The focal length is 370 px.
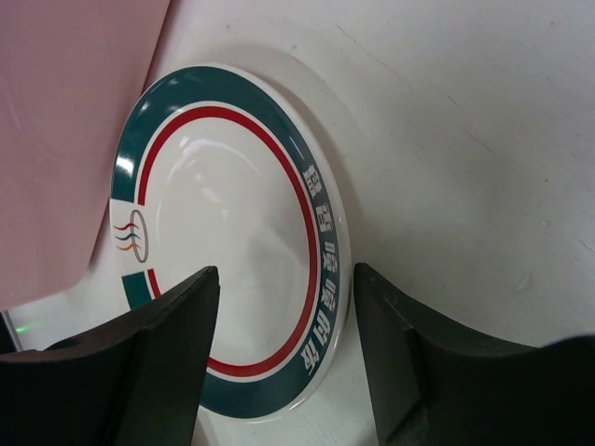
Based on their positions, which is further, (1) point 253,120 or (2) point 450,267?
(1) point 253,120

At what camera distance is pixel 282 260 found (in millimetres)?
175

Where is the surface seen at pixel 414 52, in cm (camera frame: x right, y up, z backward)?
(4.1, 6.0, -12.8)

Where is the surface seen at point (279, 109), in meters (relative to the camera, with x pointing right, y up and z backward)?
(-0.007, 0.045, -0.147)

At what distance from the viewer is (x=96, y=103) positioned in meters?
0.200

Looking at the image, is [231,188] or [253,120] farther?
[231,188]

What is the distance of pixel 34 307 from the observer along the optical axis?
0.416 m

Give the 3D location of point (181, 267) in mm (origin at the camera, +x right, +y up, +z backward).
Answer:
(-71, -27, -226)

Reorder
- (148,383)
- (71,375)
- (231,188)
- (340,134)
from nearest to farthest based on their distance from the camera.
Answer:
(71,375) < (148,383) < (340,134) < (231,188)

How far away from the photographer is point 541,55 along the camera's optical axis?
106mm

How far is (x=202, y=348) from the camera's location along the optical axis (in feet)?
0.395

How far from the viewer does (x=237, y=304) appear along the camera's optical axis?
19.9 cm

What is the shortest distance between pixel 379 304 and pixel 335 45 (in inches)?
4.08

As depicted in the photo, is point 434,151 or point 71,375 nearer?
point 71,375

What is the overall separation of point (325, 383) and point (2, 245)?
0.668 feet

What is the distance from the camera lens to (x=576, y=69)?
0.334ft

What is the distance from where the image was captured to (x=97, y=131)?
0.214m

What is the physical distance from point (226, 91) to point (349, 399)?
150mm

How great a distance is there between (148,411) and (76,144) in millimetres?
182

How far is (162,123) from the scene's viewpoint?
0.205 metres

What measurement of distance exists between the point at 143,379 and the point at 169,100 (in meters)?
0.158

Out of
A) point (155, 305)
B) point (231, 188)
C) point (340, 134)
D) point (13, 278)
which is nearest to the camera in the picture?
point (155, 305)

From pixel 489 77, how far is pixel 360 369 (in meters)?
0.121
